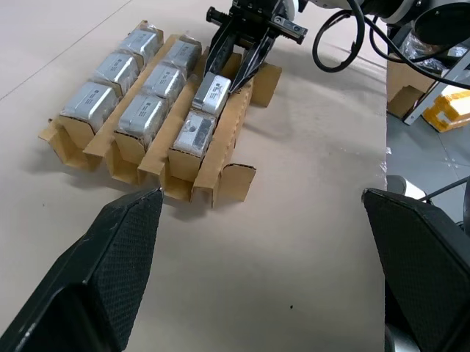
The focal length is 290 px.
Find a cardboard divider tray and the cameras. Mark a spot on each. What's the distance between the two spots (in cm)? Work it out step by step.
Cardboard divider tray: pixel (224, 150), depth: about 23.5 cm
Cameras: pixel (150, 92), depth: about 24.1 cm
Offset across the image: about 8.0 cm
Depth offset = 24.1 - 23.5 = 0.6 cm
Total distance = sqrt(offset across the image^2 + depth offset^2) = sqrt(8.0^2 + 0.6^2) = 8.0 cm
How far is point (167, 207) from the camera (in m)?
0.241
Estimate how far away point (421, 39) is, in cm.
33.0
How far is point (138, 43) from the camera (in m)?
0.278
